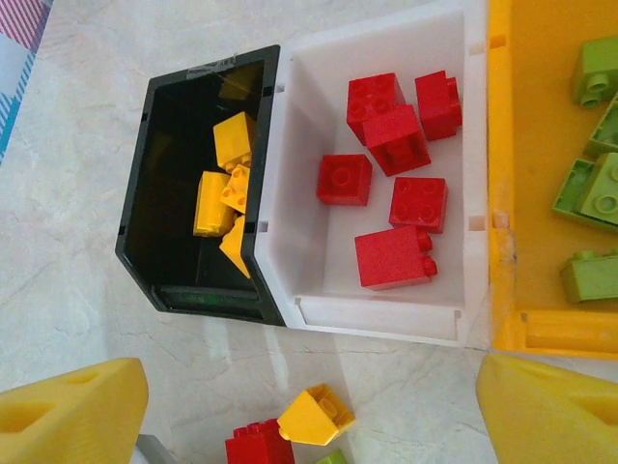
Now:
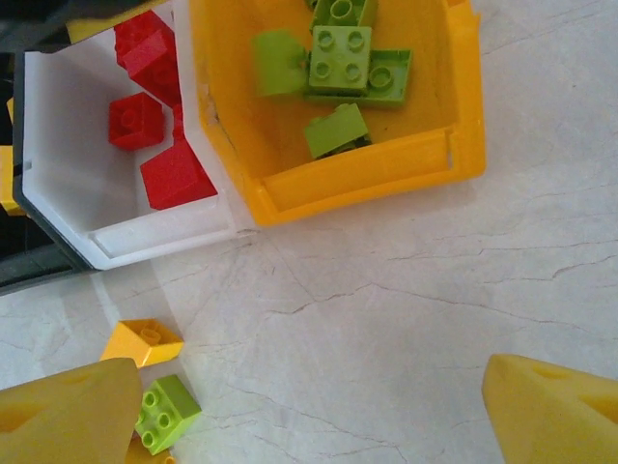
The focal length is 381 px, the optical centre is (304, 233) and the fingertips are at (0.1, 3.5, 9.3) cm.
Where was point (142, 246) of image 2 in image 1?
[347, 325]
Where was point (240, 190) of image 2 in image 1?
[497, 320]
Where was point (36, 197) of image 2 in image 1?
[264, 259]
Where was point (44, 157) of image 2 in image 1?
[278, 219]
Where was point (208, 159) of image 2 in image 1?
[475, 284]
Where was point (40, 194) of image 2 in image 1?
[268, 258]
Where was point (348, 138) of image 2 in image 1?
out of view
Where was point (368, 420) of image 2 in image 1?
out of view
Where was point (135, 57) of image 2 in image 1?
[378, 127]
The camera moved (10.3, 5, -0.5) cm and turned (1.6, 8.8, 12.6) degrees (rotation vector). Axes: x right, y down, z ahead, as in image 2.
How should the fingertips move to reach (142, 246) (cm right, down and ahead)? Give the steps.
Match in image 1: (347, 325)
Lens distortion: small
With the camera's turn undone = (347, 325) rotated by (-1.6, -8.8, -12.6) degrees = (309, 330)
Shift in x = 309 - 142 = 167 px
Pixels from centre = 309 - 304 = 5 px
Depth = (focal length * move right - pixels from centre * move ahead) / shift = (381 * 10.3 - 5 * (-0.5)) / 167 = (3924.3 - (-2.5)) / 167 = 3926.8 / 167 = 23.5 cm
Right of the camera = (x - centre x) * depth / focal length = (142 - 304) * 23.5 / 381 = -10.0 cm
Down from the camera = (y - centre y) * depth / focal length = (246 - 233) * 23.5 / 381 = 0.8 cm
From the fingertips = (right, down, depth) - fingertips = (-10.0, 0.8, 23.5) - (0.1, 3.5, 9.3) = (-10.1, -2.7, 14.2) cm
Between the fingers? no
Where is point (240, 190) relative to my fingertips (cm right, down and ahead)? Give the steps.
Match in image 1: (497, 320)
Lens distortion: small
With the camera's turn undone = (497, 320) rotated by (-1.6, -8.8, -12.6) degrees = (444, 290)
Shift in x = 444 - 240 = 204 px
Pixels from centre = 444 - 304 = 140 px
Depth = (focal length * move right - pixels from centre * move ahead) / shift = (381 * 10.3 - 140 * (-0.5)) / 204 = (3924.3 - (-70)) / 204 = 3994.3 / 204 = 19.6 cm
Right of the camera = (x - centre x) * depth / focal length = (240 - 304) * 19.6 / 381 = -3.3 cm
Down from the camera = (y - centre y) * depth / focal length = (190 - 233) * 19.6 / 381 = -2.2 cm
From the fingertips = (right, down, depth) - fingertips = (-3.3, -2.2, 19.6) - (0.1, 3.5, 9.3) = (-3.4, -5.7, 10.3) cm
Between the fingers? no
